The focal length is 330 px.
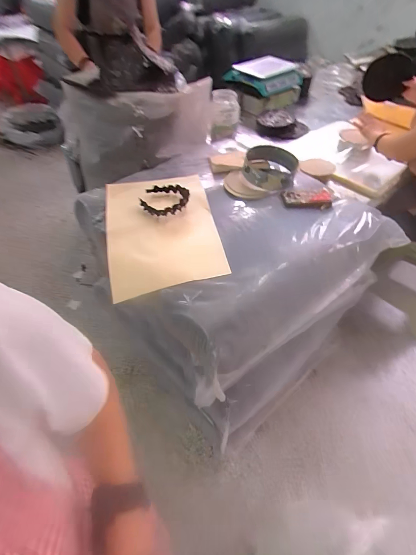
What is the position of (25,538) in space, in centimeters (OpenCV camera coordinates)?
(-11.5, 16.4, 20.5)

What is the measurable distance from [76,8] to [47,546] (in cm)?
206.6

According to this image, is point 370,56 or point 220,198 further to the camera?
point 370,56

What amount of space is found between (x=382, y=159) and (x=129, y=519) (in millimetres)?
1436

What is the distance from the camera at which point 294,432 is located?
1.317 m

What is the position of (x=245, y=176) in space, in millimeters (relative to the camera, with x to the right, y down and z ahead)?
(122, -325, 1048)

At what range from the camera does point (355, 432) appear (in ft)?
4.276

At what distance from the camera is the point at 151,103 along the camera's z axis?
1.120m

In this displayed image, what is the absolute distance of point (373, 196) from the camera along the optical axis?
1270 mm

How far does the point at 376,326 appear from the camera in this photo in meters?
1.619

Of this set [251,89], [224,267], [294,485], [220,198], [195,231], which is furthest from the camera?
[251,89]

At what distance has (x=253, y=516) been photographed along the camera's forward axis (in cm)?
114.6

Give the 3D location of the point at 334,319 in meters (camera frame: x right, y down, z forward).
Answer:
(0.480, 0.161, 1.235)

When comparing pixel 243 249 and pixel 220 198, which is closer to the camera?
pixel 243 249

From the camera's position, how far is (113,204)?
101.0 cm

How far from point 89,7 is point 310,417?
6.506ft

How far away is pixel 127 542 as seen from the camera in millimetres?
311

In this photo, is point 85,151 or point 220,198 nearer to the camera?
point 220,198

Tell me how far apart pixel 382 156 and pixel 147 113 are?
3.017 ft

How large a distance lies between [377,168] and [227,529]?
1.494 metres

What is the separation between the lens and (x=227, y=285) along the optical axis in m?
0.816

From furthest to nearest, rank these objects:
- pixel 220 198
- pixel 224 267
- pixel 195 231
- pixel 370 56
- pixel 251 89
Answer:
pixel 370 56 > pixel 251 89 > pixel 220 198 > pixel 195 231 > pixel 224 267

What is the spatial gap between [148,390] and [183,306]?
2.452 feet
